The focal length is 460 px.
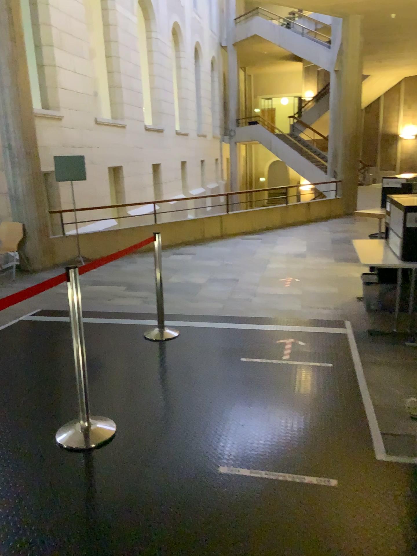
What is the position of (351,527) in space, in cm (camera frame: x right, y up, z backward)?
(61, -107, -194)

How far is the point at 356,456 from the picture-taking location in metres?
2.47

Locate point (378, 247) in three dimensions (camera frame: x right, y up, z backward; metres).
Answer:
(1.76, 0.25, -4.78)

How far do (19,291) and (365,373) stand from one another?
263 centimetres

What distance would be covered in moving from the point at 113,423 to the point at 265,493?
1.07 metres

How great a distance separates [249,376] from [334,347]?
956 millimetres

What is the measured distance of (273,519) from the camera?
2016 mm

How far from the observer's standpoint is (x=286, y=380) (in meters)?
3.41

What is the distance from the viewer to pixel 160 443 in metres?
2.62

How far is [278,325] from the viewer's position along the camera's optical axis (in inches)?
184

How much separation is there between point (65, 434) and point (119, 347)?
5.35ft

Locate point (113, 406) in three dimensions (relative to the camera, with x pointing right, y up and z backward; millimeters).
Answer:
(-626, -888, -3059)

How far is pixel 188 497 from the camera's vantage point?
2168 mm

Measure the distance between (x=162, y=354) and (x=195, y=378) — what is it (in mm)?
608

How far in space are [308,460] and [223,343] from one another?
74.3 inches

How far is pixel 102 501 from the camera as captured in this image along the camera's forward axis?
84.6 inches

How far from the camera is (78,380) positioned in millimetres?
2707

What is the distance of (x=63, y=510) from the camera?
2096mm
